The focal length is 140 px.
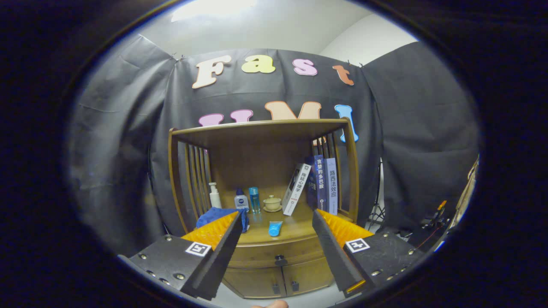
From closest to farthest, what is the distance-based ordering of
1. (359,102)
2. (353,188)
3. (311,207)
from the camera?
(353,188) → (311,207) → (359,102)

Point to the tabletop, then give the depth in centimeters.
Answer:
(295, 224), 44.6 centimeters

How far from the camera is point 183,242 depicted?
6.1 centimetres

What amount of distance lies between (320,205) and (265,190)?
0.985ft

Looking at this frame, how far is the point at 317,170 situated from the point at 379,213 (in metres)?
1.144

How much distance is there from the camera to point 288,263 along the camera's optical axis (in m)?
0.331

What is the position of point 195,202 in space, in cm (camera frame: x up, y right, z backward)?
(-18.1, -30.0, -43.2)

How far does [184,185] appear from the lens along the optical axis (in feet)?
2.102

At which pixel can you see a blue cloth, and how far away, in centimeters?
(214, 216), 42.1 centimeters

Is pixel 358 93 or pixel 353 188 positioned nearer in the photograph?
pixel 353 188

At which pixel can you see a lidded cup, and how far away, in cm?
(272,202), 59.0 cm

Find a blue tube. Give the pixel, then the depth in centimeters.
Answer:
(275,228), 38.5 centimeters

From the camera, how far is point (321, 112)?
854 mm

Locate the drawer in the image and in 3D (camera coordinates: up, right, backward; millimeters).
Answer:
(278, 252), at (-320, 5, -332)

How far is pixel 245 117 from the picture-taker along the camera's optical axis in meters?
0.749

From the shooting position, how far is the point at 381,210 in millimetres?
975

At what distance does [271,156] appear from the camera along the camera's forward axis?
0.706 m

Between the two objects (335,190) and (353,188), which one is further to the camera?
(335,190)

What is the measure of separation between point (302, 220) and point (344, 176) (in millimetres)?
537

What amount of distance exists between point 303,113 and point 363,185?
745mm

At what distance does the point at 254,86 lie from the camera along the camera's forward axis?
777mm

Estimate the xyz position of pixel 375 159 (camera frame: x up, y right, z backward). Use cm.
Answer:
(0.3, 80.2, -94.5)
